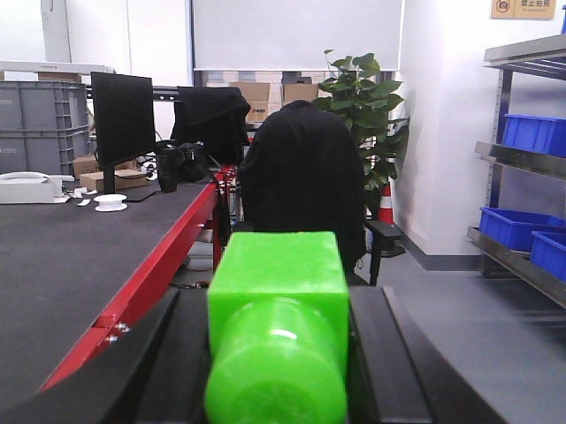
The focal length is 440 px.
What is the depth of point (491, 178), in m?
2.63
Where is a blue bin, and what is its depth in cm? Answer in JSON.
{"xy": [539, 134], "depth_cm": 202.8}
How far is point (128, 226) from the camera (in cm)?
132.9
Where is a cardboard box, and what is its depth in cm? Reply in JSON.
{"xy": [93, 181], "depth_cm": 167.0}
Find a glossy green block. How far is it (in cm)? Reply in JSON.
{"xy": [278, 291], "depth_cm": 9.3}
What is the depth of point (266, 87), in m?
3.08
